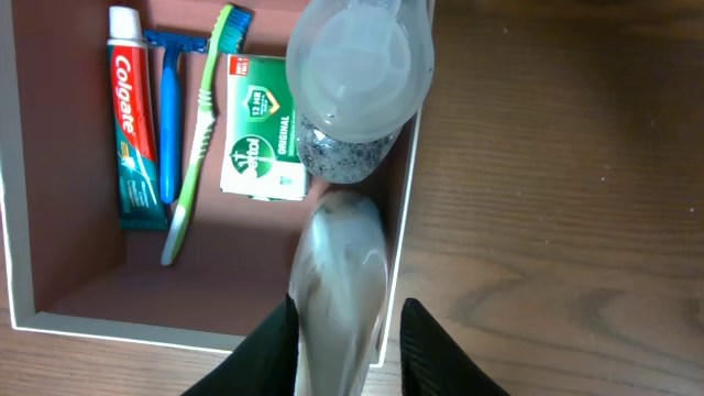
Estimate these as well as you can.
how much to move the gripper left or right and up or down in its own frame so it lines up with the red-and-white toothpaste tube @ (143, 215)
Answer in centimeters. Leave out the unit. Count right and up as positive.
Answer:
[-14.7, -4.6]
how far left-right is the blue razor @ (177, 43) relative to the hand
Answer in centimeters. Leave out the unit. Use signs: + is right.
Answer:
-11.1
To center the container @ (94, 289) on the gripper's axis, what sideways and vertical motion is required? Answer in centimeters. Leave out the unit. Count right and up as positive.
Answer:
[-16.1, -7.5]
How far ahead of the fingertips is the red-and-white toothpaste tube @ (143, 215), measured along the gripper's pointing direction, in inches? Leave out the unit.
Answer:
6.0
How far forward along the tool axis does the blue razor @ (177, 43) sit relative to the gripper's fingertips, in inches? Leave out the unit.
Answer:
6.9
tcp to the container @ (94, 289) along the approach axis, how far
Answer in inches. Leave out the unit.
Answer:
4.1
